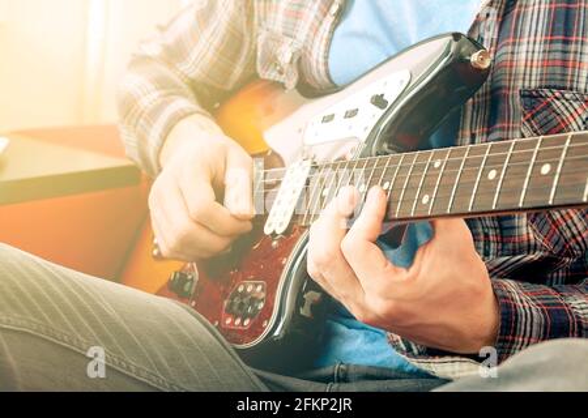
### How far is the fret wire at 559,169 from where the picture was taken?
I'd say 79.6 cm.

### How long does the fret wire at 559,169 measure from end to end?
Around 5.0 cm long.

